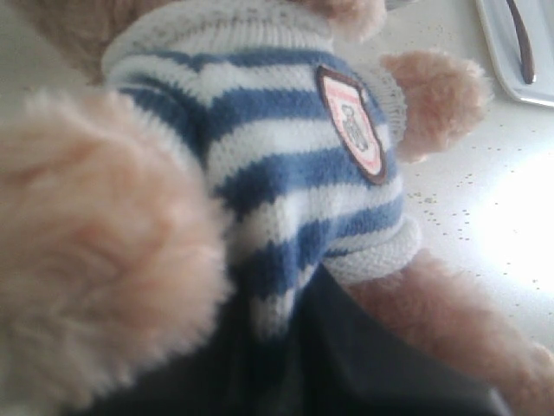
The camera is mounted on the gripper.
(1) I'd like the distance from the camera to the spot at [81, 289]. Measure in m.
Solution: About 0.064 m from the camera.
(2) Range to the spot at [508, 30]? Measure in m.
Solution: It's about 0.445 m away.
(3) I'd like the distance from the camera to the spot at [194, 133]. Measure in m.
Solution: 0.083 m or so.
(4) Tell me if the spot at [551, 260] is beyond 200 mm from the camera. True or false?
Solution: true
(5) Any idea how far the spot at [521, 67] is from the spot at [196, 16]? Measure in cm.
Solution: Around 44.4 cm, point to point.
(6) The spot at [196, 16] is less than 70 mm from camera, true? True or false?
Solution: false
